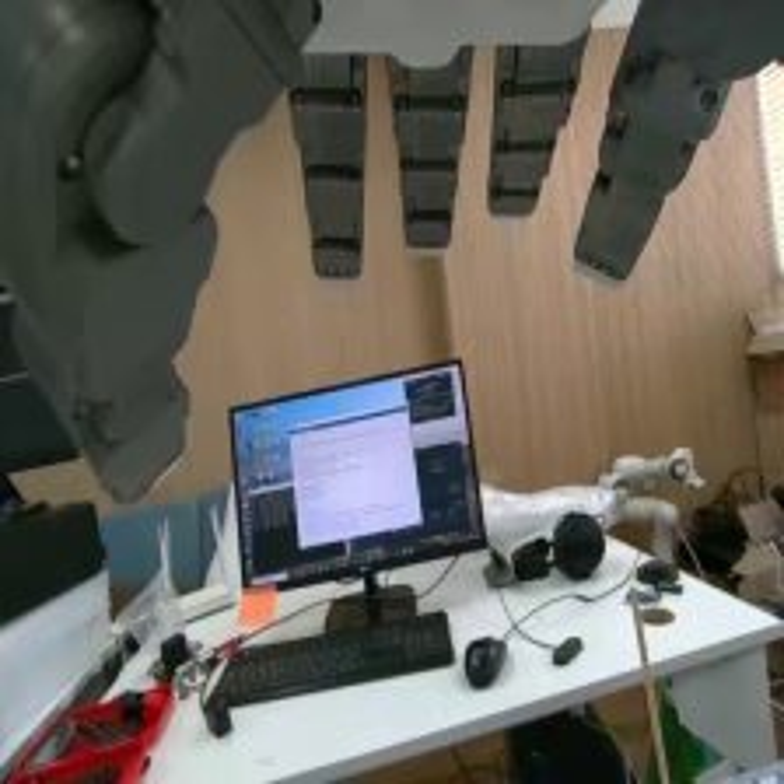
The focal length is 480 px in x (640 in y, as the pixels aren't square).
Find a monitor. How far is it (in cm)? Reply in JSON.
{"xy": [369, 477], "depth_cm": 106.4}
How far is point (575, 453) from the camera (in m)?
2.709
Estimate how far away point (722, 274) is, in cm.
293.6
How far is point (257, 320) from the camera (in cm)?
269.3
